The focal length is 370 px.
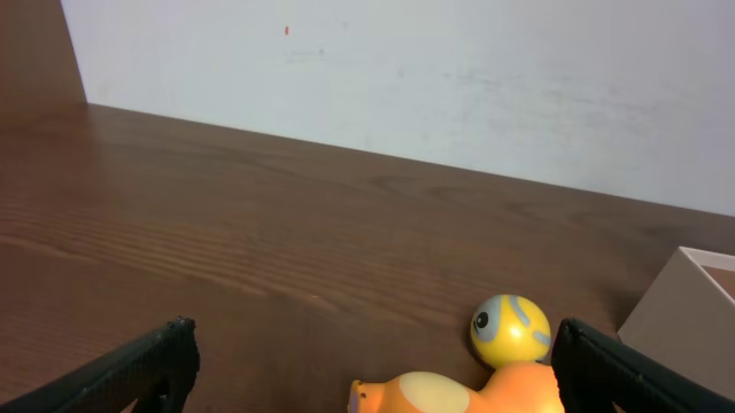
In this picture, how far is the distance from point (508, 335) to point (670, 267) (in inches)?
5.34

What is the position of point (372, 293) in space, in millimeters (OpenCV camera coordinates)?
(2, 80, 349)

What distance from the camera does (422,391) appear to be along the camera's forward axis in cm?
20.1

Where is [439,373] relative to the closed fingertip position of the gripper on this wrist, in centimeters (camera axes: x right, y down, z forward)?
(5.4, 9.3, 18.9)

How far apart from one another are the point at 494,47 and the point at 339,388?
47.5 cm

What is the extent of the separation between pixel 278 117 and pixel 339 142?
0.108 m

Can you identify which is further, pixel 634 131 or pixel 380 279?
pixel 634 131

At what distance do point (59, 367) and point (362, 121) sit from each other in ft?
1.544

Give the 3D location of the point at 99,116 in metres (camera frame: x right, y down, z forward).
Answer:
(-0.450, -0.152, 0.613)

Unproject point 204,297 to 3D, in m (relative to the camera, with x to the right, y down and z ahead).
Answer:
(-0.142, 0.077, 0.318)

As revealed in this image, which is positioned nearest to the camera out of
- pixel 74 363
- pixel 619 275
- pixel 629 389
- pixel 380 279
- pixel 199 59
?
pixel 629 389

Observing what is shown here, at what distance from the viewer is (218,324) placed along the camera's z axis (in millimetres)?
297

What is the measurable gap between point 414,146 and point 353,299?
33.8 cm

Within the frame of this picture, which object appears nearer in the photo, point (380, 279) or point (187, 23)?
point (380, 279)

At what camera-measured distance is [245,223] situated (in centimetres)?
41.5

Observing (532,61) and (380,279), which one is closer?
(380,279)

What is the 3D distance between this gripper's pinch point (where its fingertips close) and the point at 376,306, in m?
0.245

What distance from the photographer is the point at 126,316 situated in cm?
29.1

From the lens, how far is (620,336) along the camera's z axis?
0.318 metres

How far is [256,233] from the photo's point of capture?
0.402 metres

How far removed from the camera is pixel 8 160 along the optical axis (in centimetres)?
46.6

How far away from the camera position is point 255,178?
50.4 centimetres

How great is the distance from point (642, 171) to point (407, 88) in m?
0.389

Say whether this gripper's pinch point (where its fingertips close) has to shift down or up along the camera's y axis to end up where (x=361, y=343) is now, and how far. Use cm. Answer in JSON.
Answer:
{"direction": "down", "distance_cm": 7.5}

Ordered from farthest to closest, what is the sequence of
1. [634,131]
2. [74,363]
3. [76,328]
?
[634,131], [76,328], [74,363]

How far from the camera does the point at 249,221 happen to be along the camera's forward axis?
1.373ft

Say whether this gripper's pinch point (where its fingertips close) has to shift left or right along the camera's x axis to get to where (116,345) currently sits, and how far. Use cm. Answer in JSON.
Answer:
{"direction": "left", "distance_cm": 18.4}
